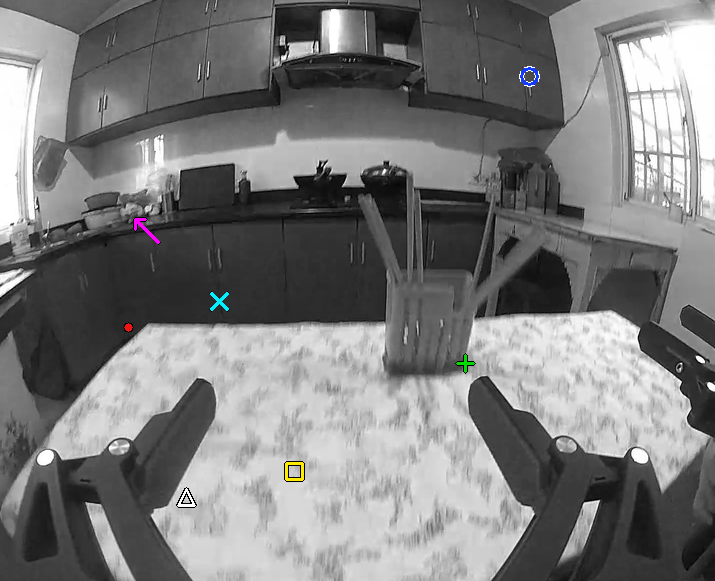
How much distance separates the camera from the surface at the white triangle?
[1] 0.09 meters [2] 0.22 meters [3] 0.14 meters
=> 2
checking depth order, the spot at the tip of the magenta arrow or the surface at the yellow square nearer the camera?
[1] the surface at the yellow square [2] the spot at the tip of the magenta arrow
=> 1
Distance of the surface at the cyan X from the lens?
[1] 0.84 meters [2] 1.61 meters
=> 2
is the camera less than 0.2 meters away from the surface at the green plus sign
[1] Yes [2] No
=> 2
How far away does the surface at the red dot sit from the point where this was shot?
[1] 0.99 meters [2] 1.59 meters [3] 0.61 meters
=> 2
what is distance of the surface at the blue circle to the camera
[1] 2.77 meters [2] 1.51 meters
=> 2
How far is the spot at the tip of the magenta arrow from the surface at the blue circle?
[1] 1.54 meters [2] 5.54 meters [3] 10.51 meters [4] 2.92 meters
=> 4
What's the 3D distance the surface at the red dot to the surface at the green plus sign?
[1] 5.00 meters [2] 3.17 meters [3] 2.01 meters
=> 3
